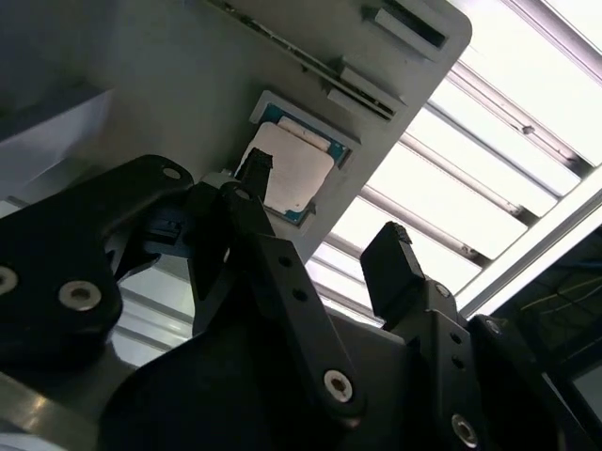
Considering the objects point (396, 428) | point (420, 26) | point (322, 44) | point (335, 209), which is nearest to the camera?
point (396, 428)

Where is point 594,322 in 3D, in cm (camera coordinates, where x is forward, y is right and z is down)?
(136.6, 109.2, 37.1)

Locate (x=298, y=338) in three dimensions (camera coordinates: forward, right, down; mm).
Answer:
(69, 0, 21)

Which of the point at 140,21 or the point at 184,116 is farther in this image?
the point at 184,116

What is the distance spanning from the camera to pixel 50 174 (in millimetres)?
213

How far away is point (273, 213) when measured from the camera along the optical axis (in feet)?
0.696

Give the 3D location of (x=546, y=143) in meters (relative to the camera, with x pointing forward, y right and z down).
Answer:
(0.210, 0.140, -0.045)

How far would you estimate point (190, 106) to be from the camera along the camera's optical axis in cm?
19.2

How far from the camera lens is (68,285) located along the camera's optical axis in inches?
2.47

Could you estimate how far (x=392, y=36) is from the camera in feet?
0.569

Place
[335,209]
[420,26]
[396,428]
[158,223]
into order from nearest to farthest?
[396,428] → [158,223] → [420,26] → [335,209]

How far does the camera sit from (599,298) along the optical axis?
1305mm

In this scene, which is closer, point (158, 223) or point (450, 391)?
point (450, 391)

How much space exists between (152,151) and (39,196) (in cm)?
7.9

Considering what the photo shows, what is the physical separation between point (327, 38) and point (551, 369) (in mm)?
1352

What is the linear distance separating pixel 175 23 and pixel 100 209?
0.128 metres

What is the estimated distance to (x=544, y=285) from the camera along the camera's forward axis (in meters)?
1.263

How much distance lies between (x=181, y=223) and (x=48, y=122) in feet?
0.289

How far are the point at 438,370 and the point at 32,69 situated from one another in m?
0.222

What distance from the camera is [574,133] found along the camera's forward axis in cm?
20.6

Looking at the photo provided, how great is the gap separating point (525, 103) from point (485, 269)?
0.367 ft

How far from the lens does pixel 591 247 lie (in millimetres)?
1172
